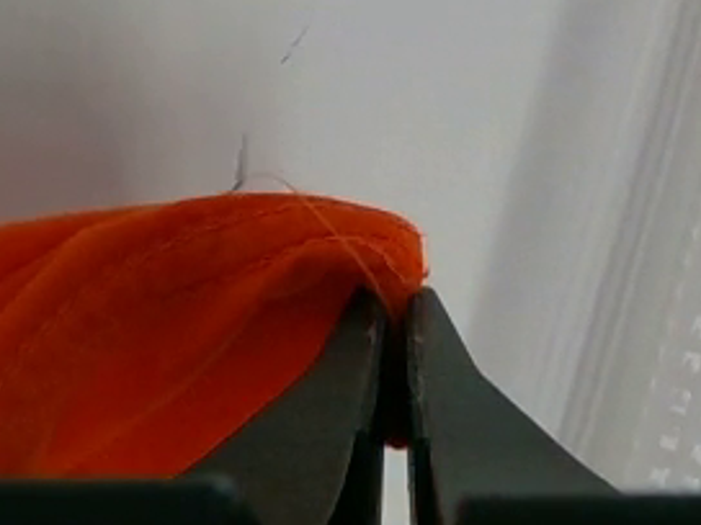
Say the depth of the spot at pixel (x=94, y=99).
Somewhere near 19.9 cm.
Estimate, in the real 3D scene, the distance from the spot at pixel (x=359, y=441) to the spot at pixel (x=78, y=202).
My estimate is 12.6 cm.
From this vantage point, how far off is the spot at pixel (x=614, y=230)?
Looks like 28.1 cm.
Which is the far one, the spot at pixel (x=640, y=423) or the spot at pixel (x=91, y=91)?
I think the spot at pixel (x=640, y=423).
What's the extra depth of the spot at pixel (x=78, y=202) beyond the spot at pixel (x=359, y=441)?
11.0 cm more distance.
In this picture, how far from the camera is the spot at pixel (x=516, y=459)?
8.6 cm or so.
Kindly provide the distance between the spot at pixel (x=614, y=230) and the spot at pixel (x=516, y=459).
The distance is about 20.6 cm.
